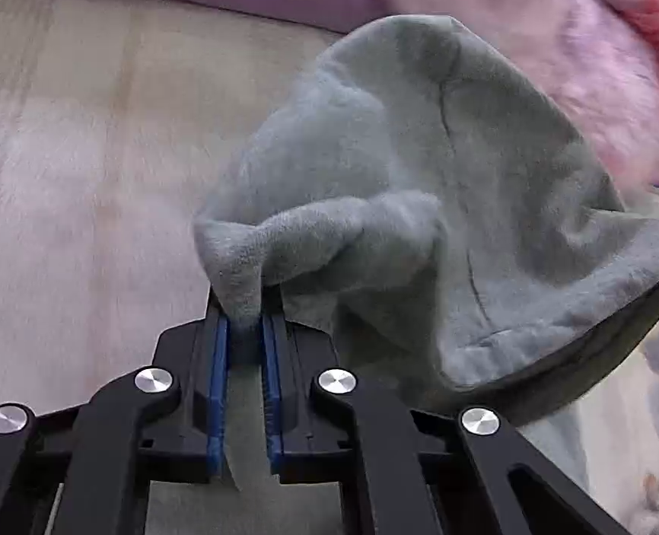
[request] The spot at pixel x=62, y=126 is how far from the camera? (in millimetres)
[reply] 222
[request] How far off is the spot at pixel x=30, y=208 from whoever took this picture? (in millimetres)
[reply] 200
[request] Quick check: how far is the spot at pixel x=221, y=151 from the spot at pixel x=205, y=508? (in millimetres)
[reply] 206
